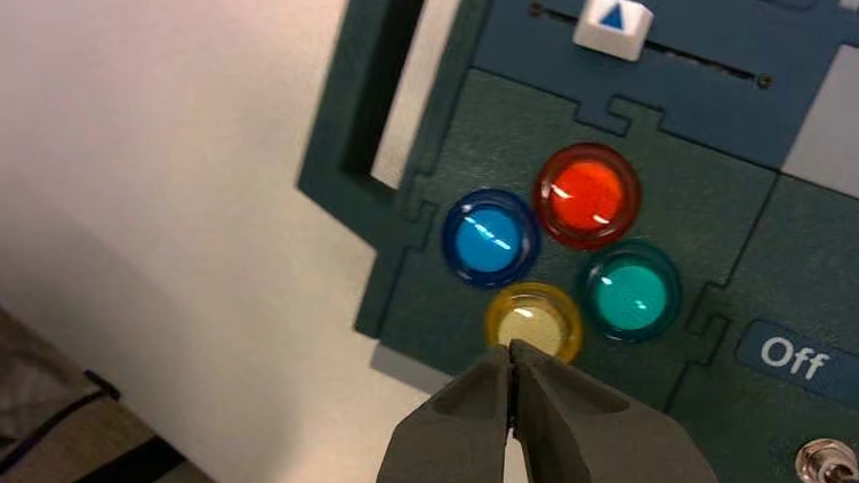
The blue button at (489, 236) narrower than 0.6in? No
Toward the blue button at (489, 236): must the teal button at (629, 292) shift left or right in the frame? Left
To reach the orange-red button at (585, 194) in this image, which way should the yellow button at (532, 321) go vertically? Up
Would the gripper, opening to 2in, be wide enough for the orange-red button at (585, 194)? Yes
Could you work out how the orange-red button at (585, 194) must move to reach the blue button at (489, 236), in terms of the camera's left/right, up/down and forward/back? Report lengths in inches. Left by 1.1in, down by 0.5in, forward by 0.3in
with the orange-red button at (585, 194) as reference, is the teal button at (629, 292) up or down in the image Down
